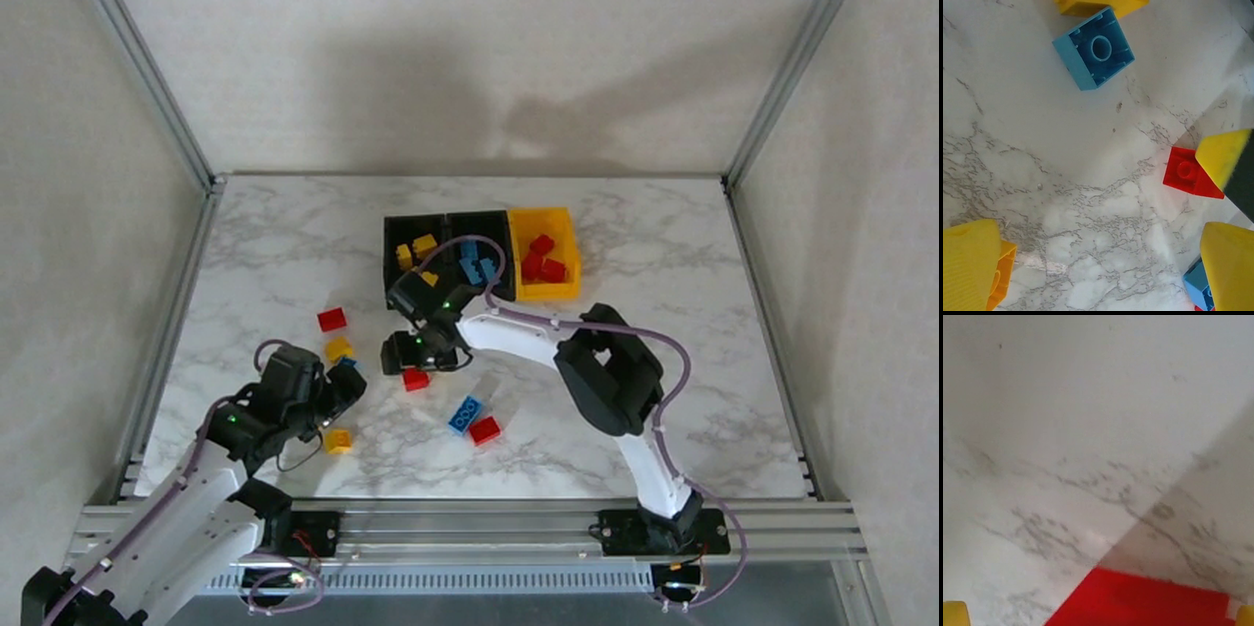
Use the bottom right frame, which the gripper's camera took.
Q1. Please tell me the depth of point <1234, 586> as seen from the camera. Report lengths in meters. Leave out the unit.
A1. 0.105

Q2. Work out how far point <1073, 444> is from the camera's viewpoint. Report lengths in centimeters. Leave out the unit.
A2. 11.3

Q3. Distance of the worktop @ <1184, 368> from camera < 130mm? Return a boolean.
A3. True

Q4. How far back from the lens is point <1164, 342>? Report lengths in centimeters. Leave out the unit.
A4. 9.7

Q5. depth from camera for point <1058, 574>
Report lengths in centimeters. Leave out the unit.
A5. 12.6

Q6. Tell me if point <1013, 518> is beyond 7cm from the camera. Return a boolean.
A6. True

